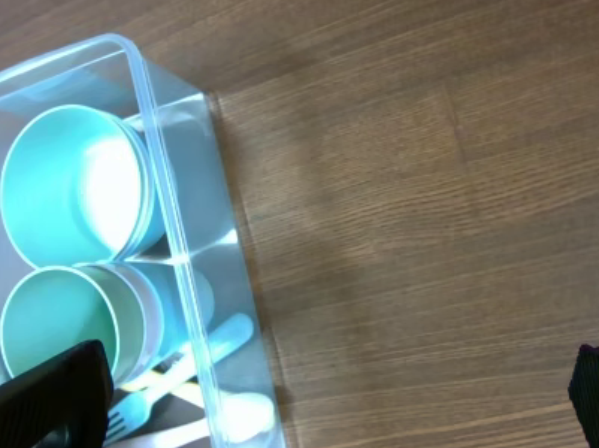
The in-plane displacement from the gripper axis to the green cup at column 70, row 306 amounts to 17.0 centimetres to the left and 11.3 centimetres down.
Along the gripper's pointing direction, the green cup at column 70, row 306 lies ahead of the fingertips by 15.8 centimetres.
